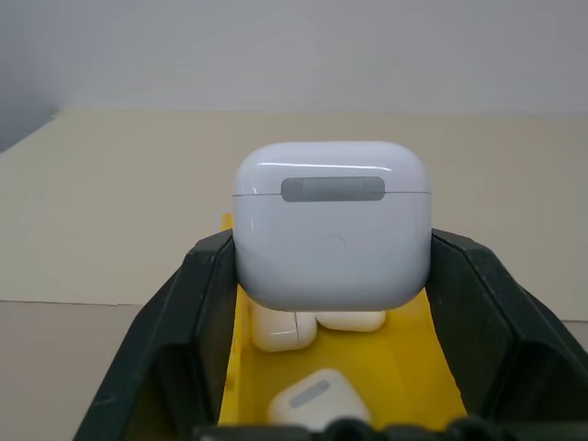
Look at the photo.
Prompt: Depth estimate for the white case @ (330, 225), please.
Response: 8.5 cm

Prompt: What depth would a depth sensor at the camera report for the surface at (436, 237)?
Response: 8.9 cm

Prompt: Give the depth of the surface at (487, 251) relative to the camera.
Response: 7.6 cm

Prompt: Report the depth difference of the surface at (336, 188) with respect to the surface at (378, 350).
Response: -14.1 cm

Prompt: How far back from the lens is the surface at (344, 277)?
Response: 8.6 cm

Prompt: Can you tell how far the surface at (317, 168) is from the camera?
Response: 8.5 cm

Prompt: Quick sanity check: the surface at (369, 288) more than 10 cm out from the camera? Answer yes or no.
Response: no

